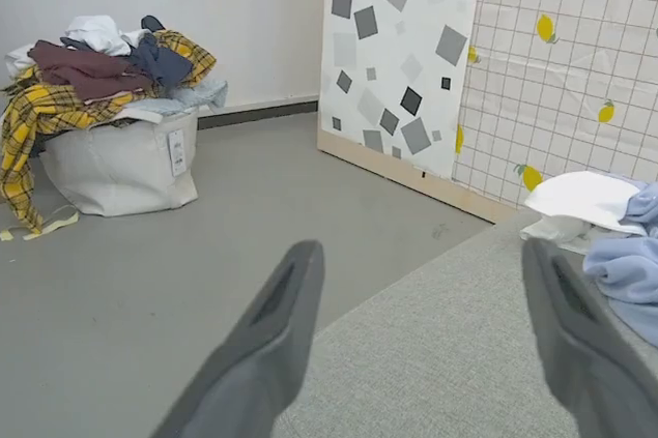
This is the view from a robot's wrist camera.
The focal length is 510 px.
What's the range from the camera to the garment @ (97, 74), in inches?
41.0 in
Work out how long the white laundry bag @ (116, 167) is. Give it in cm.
32.9 cm
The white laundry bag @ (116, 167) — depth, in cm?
115.8 cm
